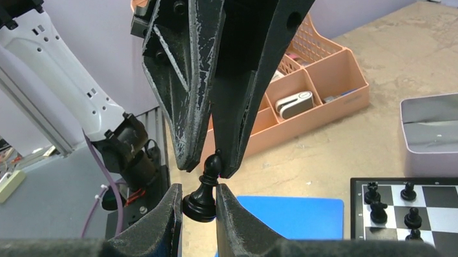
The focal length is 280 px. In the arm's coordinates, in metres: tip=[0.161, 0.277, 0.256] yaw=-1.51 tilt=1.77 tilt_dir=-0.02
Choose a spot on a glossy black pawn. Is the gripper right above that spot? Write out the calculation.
Glossy black pawn: at (203, 202)
Spot straight below the gripper: (199, 188)
Offset right in the picture ≈ 0.004 m
Offset up in the picture ≈ -0.016 m
Picture right, in the arm's axes = (cos(yaw), sin(yaw)) = (cos(-1.51), sin(-1.51)) = (0.061, -0.998)
Picture up, in the arm's axes = (-sin(yaw), cos(yaw)) = (0.998, 0.061)
Move = offset right * picture right + offset up * picture up = 0.004 * (0.061, -0.998) + (-0.016) * (0.998, 0.061) = (-0.016, -0.005) m
Target = tip + move = (0.161, 0.277) + (-0.016, -0.005) = (0.145, 0.272) m
Length of the move = sqrt((-0.016)^2 + (-0.005)^2) = 0.017 m
Lined up (within 0.02 m)? 0.017 < 0.02, so yes
